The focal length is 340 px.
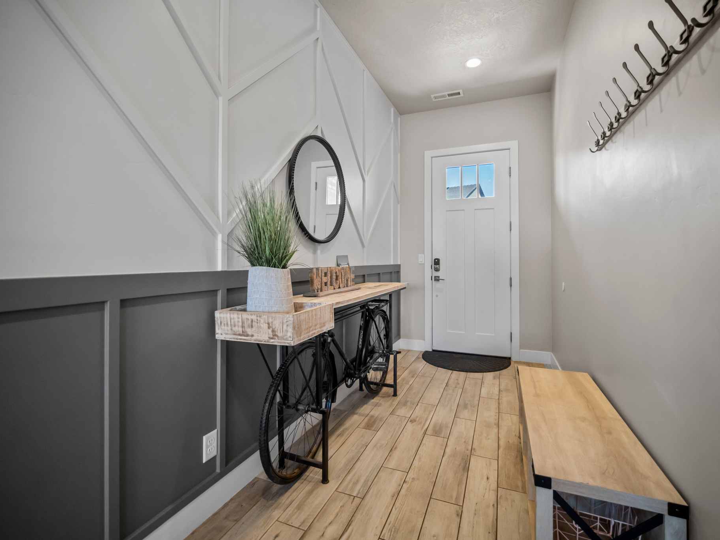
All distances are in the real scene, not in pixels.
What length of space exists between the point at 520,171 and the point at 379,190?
1526 millimetres

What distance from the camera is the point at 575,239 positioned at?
230 centimetres

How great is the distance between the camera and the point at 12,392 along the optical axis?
85cm

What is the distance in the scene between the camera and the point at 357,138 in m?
2.93

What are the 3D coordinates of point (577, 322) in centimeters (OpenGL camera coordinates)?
(140, -33, -218)

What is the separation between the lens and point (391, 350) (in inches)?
108

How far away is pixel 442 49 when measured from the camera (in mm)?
2810

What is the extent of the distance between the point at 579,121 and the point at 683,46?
1.42 meters

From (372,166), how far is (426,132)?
1.16m

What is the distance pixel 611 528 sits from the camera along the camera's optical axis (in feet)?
3.92

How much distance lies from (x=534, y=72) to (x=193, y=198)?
3.30m

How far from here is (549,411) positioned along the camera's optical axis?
1.37 meters

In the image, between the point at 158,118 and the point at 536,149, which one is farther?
the point at 536,149

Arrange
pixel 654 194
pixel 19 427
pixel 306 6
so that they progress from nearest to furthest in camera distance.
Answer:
pixel 19 427
pixel 654 194
pixel 306 6

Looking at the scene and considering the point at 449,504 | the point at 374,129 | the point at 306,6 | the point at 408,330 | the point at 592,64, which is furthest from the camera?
the point at 408,330

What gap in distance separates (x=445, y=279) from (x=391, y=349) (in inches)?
54.5

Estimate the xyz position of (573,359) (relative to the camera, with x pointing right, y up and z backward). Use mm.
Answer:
(1445, -602, -2290)

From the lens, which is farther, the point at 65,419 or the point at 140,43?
the point at 140,43

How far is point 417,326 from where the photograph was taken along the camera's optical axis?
13.2ft

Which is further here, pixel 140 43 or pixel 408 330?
pixel 408 330

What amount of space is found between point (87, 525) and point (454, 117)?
4.21 meters

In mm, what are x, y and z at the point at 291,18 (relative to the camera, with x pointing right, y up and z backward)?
(-391, 1443, -1985)

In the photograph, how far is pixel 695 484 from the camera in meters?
0.80
